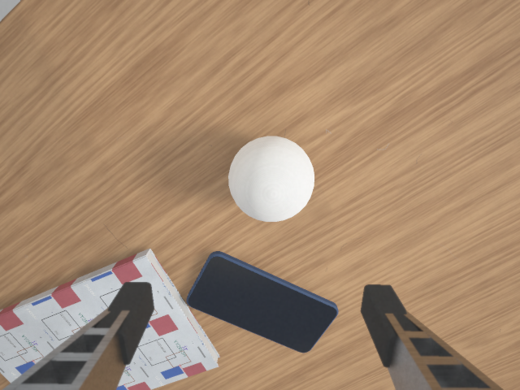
### pointing at the ball at (271,179): required horizontal and vertical move
Measure in inches.
right 0.3 inches and up 0.1 inches

### pointing at the phone at (261,302): required horizontal and vertical move
Measure in inches.
right 0.1 inches and down 5.8 inches

### pointing at the spot at (49,313): required horizontal and vertical move
Measure in inches.
left 8.3 inches and down 6.1 inches

### pointing at the spot at (252,28): required horizontal and vertical move
Measure in inches.
left 0.2 inches and up 4.0 inches

### pointing at the spot at (246,322): required horizontal and vertical move
Measure in inches.
left 0.5 inches and down 6.8 inches

### Estimate how much forward motion is left before the fingertips come level with the phone at (261,302). Measure in inches.
7.0 inches

### Exercise: find the lateral displacement from the fingertips to the book at (88,296). Measure in inches.
left 6.6 inches

### How far ahead of the fingertips is the book at (88,296), measured along the gripper's pointing direction (inches)?
6.8 inches

